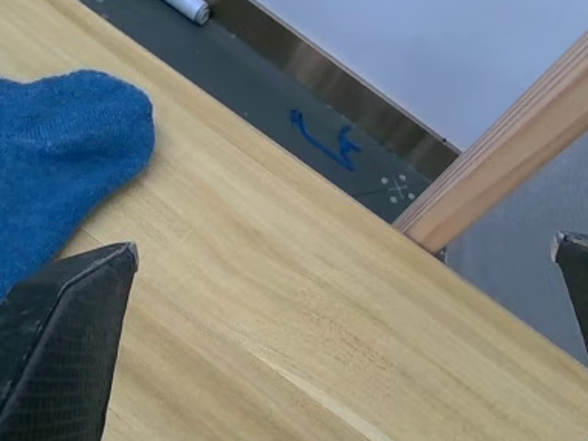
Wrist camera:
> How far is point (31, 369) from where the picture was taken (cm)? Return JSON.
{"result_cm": 6.5}
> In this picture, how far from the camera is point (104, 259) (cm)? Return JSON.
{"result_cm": 8.9}
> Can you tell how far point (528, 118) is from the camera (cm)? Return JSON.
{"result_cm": 28.0}
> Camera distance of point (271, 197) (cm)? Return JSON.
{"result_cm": 27.2}
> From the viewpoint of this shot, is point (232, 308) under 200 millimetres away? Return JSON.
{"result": false}
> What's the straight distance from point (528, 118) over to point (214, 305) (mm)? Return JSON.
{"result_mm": 168}
